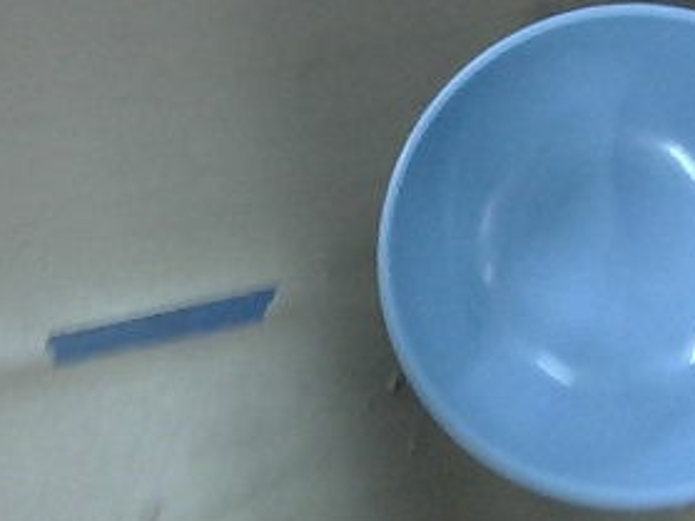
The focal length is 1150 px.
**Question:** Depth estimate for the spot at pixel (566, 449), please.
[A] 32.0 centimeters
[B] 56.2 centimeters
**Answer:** A

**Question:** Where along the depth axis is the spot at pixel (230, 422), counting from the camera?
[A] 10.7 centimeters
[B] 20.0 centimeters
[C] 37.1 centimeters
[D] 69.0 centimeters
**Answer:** C

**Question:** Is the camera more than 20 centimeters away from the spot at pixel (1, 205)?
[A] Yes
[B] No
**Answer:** A

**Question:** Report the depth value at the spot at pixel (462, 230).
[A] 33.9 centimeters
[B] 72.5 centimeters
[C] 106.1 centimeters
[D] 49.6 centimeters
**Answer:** A

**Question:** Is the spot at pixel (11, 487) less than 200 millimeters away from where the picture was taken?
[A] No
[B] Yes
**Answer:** A

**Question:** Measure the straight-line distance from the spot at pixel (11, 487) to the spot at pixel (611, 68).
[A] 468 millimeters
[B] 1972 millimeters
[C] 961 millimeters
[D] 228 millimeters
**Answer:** D

